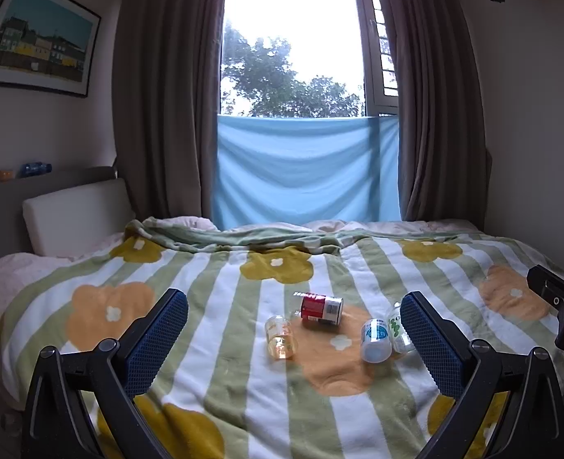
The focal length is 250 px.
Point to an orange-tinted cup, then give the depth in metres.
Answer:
[281, 337], 0.472 metres

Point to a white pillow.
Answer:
(78,214)

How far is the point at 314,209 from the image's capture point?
141.6cm

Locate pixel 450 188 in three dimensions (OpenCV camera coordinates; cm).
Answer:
(96.5, -22.7, 121.6)

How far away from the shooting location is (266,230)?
1.02 meters

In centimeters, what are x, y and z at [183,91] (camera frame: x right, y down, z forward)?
(-48.6, -65.6, 103.0)

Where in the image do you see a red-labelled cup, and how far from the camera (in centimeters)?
(321,307), 55.5 centimeters

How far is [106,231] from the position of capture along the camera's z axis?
0.95 meters

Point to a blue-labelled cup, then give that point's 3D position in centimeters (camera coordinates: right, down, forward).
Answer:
(374,339), at (16.7, 20.3, 41.0)

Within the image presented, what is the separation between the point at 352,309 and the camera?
0.61m

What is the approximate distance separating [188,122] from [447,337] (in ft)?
4.10

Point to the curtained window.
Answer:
(295,49)

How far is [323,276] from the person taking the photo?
2.546 ft

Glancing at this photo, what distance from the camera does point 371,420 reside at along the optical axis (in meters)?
0.29

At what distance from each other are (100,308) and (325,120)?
133.0 centimetres

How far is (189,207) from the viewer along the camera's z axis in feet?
3.96

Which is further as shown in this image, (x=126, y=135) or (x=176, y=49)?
(x=126, y=135)

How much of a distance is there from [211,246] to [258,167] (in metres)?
0.59

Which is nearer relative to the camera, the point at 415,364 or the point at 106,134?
the point at 415,364

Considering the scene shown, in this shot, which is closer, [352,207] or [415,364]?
[415,364]

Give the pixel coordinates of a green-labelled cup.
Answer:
(398, 331)

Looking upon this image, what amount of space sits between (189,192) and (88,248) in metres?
0.57

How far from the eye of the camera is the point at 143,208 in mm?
1202
